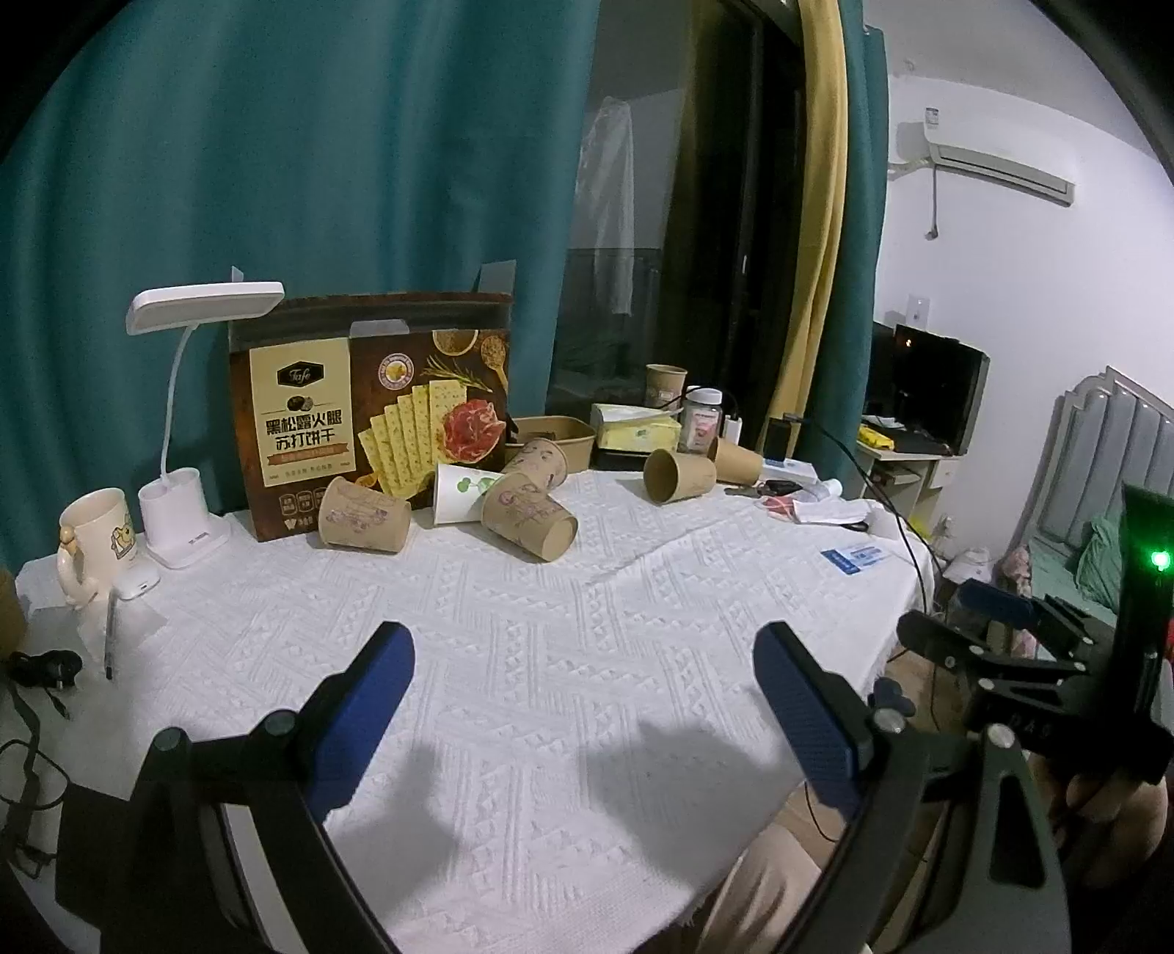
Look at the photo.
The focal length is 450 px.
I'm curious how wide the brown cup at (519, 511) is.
0.059 m
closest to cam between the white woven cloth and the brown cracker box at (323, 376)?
the white woven cloth
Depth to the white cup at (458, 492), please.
0.474 m
